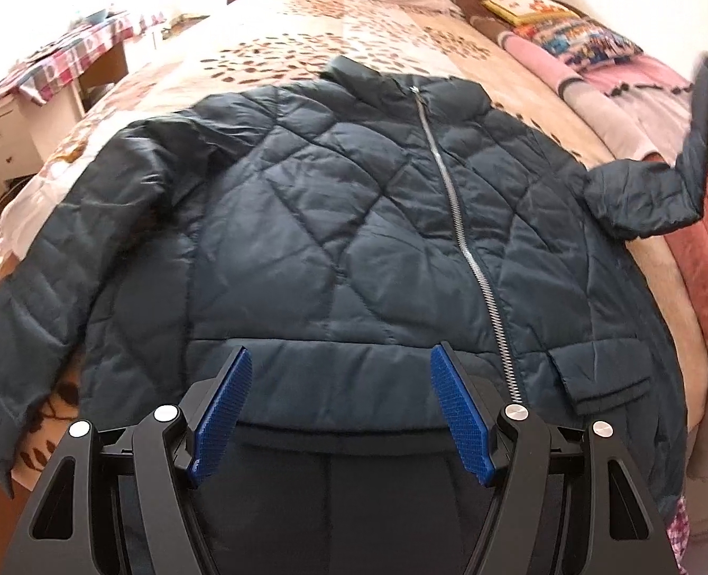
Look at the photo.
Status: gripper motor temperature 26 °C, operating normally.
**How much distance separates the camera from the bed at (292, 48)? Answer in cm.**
roughly 50.8 cm

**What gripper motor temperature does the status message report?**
The status message reports a gripper motor temperature of 26 °C.

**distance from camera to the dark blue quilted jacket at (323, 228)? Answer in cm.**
roughly 21.8 cm

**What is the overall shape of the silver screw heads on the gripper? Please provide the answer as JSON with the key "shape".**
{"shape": "round"}

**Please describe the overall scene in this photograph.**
A dark, quilted jacket with a metal zipper is spread out on a bed covered with a patterned beige blanket. The two fingers of a black gripper extend into view from the bottom, while a piece of furniture with a checked cloth stands at the upper left. Colourful cushions or folded textiles are visible at the upper right.

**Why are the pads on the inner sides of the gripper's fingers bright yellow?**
The pads on the gripper's fingers are blue, not yellow.

